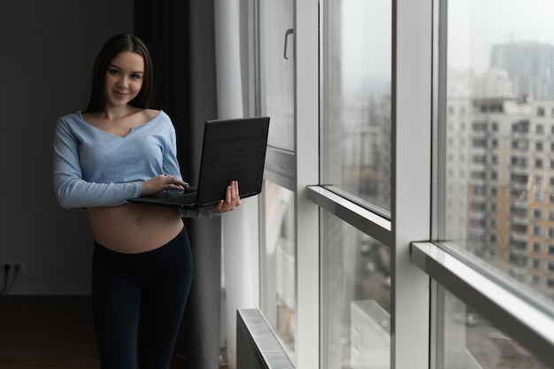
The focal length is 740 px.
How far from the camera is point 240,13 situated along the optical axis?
3.73m

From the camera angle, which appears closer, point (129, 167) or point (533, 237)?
point (533, 237)

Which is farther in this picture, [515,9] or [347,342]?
[347,342]

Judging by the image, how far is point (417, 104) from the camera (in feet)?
5.16

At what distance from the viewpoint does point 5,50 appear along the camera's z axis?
198 inches

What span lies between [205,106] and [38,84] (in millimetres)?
2153

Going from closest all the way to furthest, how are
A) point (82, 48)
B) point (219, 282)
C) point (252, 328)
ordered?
point (252, 328) < point (219, 282) < point (82, 48)

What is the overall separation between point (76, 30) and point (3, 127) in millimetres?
832

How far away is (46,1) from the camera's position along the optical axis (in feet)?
16.4

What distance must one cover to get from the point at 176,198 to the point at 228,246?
1.30m

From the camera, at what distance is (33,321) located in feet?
14.7

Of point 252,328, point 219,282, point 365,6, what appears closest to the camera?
point 365,6

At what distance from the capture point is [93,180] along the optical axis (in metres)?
2.29

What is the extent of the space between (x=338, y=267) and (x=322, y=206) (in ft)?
0.69

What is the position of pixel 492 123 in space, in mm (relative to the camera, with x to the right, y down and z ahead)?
(379, -107, 1305)

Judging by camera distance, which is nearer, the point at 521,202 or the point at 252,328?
the point at 521,202

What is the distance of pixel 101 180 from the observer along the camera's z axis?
2.29m

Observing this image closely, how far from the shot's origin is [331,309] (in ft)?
8.25

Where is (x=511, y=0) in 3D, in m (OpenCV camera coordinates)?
(0.38, -0.30, 1.22)

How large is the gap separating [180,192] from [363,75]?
669mm

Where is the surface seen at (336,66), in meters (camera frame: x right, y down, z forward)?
(0.19, -0.38, 2.40)

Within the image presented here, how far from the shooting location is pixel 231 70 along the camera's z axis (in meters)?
3.39

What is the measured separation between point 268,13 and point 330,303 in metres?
1.45
